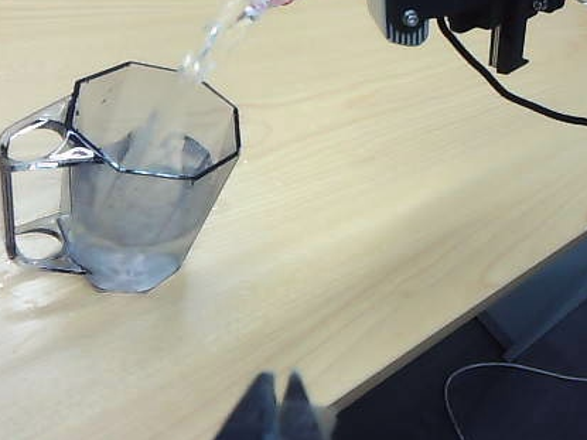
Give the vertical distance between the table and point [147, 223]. 6.3 centimeters
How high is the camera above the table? 31.1 centimeters
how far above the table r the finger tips 22.3 centimeters
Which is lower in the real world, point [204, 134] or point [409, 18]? point [204, 134]
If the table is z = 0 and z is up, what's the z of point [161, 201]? 8.2 centimeters
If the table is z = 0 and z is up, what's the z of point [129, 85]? 9.5 centimeters
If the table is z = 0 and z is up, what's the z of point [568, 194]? 0.0 centimeters
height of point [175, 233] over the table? 5.4 centimeters
